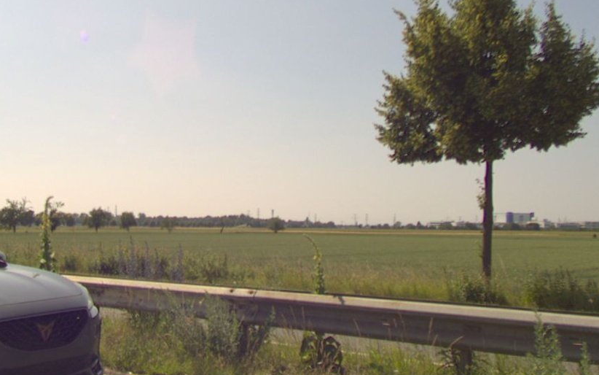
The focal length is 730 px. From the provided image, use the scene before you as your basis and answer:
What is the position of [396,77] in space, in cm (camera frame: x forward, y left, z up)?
(2113, -253, 293)

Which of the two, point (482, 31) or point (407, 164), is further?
point (407, 164)

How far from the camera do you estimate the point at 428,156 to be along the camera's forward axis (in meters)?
21.5

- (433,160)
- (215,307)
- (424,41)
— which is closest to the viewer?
(215,307)

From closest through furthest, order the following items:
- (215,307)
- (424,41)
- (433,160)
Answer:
(215,307)
(424,41)
(433,160)

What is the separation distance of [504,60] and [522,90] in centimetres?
118

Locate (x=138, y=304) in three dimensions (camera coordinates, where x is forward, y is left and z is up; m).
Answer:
(7.13, 1.60, -1.15)

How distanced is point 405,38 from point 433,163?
3449 mm

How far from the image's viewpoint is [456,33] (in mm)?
20072

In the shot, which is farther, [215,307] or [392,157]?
[392,157]

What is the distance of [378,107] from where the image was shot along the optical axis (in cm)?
2250

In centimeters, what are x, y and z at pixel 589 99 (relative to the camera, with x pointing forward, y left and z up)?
(1926, -666, 201)

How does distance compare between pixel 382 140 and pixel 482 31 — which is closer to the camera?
pixel 482 31

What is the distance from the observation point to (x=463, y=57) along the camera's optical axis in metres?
20.3

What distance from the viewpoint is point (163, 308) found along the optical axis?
7034 millimetres

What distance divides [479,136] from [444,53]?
7.53 feet

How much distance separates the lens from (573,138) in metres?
21.2

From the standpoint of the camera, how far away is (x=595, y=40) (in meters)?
20.1

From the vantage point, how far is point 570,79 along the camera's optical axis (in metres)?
19.5

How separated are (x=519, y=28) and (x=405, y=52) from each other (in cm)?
325

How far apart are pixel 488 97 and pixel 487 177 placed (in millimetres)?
2812

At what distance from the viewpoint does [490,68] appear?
20.2 meters

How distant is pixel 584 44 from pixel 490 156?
11.6 ft
